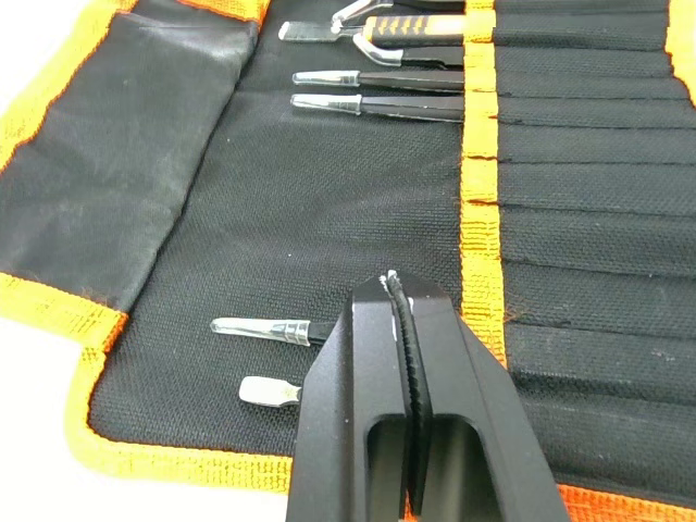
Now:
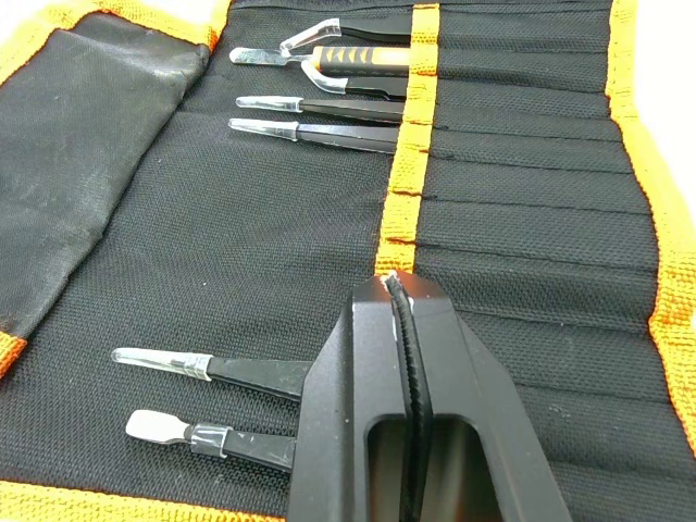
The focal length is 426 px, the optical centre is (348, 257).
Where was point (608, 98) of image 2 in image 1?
[669, 55]
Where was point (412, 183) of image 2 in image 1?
[486, 148]
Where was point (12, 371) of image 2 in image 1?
[118, 344]
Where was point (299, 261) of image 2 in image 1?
[380, 228]
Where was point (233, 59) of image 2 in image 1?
[282, 36]
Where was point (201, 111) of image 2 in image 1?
[259, 89]
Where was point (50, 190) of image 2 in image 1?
[127, 172]
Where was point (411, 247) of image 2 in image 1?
[494, 207]
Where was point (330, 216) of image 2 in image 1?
[405, 184]
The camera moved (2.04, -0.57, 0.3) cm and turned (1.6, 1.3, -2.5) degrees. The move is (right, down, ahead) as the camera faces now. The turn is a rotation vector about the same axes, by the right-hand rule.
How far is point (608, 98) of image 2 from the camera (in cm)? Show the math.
In image 1: (669, 55)
Lens distortion: small
Without the rotation = (669, 55) rotated by (-1.6, -1.3, 2.5) degrees = (658, 86)
Shift in x = 658 - 608 = 50 px
Pixels from centre = 658 - 348 = 310 px
Depth = (focal length * move right - pixels from centre * move ahead) / shift = (426 * 2.04 - 310 * 0.3) / 50 = (869.04 - 93) / 50 = 776.04 / 50 = 15.5 cm
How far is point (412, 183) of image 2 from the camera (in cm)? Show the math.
In image 1: (486, 148)
Lens distortion: small
Without the rotation = (486, 148) rotated by (-1.6, -1.3, 2.5) degrees = (479, 167)
Shift in x = 479 - 412 = 67 px
Pixels from centre = 479 - 348 = 131 px
Depth = (focal length * move right - pixels from centre * move ahead) / shift = (426 * 2.04 - 131 * 0.3) / 67 = (869.04 - 39.3) / 67 = 829.74 / 67 = 12.4 cm
